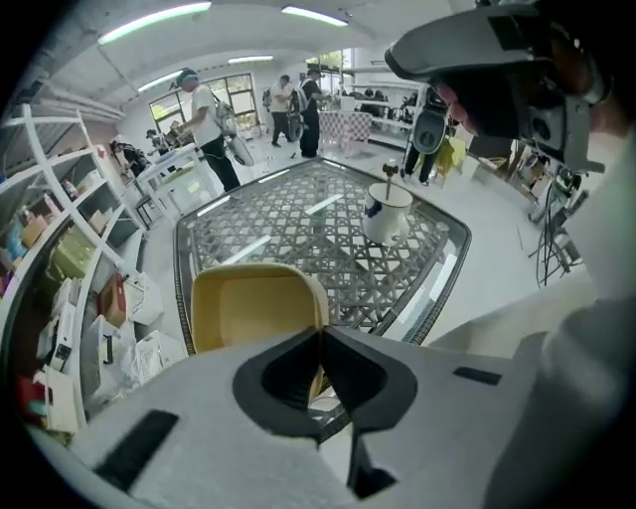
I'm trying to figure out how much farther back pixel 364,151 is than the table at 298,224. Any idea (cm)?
228.3 centimetres
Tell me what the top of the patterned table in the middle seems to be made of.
Glass over a woven lattice
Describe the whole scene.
A gripper holds a yellow container at the edge of a lattice-patterned table, with a white cup standing further back. Several people are standing in the bright room behind it, and shelves full of assorted items line the left side. Another dark and grey device is visible at the upper right.
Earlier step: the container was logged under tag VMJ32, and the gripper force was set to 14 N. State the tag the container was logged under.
VMJ32
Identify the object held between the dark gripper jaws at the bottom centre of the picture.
It is a yellow, open container with rounded corners.
